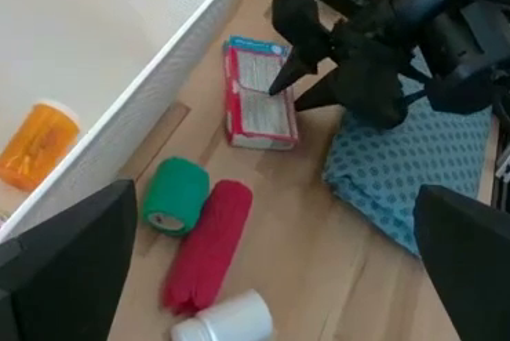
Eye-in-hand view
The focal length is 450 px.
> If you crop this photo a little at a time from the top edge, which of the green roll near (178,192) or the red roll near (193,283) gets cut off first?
the green roll
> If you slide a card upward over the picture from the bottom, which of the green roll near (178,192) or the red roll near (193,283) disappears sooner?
the red roll
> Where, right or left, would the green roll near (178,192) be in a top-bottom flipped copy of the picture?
left
